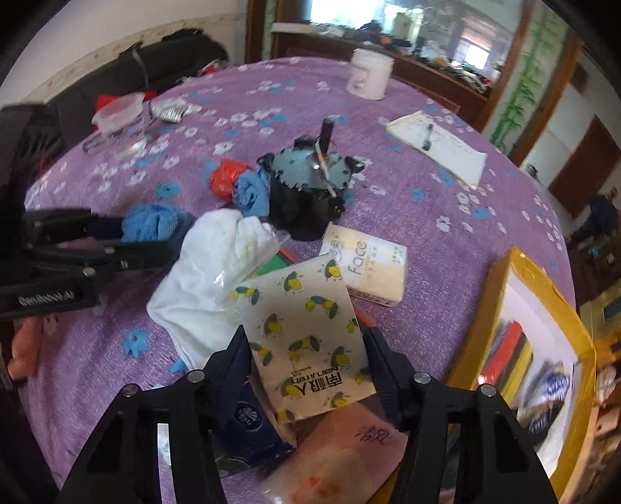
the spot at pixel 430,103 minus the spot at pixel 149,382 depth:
12 inches.
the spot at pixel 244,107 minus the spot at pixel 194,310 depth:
7 inches.
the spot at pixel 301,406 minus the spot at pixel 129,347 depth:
-1 inch.
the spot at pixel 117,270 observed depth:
4 inches.
